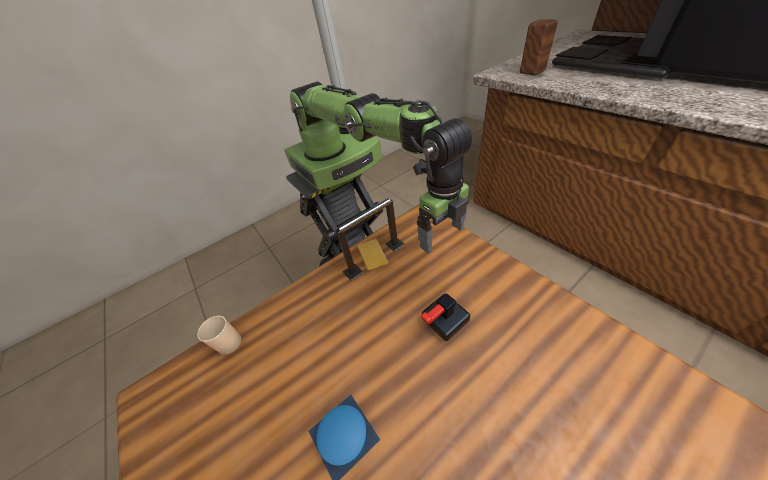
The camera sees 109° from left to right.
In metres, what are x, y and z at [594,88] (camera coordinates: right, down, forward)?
(0.942, -0.678, 1.241)

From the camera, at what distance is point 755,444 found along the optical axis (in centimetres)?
48.3

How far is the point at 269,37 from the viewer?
1.801m

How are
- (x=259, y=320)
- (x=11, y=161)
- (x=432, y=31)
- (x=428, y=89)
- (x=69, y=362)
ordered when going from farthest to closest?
(x=428, y=89) → (x=432, y=31) → (x=69, y=362) → (x=11, y=161) → (x=259, y=320)

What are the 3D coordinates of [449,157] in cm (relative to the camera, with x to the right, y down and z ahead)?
(10.8, -13.6, 45.6)

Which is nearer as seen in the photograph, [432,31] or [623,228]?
[623,228]

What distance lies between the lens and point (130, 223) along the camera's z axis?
6.062 ft

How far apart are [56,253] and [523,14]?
3.817 metres

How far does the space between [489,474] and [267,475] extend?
0.417m

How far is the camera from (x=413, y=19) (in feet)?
7.702

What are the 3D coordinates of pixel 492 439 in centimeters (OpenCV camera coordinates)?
(20.8, 38.2, 53.2)

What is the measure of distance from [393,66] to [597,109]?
1798mm

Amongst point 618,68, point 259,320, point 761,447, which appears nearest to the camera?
point 761,447

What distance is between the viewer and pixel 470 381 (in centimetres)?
60.7

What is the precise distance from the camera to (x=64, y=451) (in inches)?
51.90

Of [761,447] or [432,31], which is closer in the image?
[761,447]

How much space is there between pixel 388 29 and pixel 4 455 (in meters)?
3.451

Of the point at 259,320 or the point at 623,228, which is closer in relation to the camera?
the point at 259,320

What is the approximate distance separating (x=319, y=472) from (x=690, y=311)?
1.852 metres

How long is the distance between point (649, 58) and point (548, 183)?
26.02 inches

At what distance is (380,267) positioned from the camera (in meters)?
0.860

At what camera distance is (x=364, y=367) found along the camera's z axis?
2.151ft

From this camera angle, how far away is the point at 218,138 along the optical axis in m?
1.912
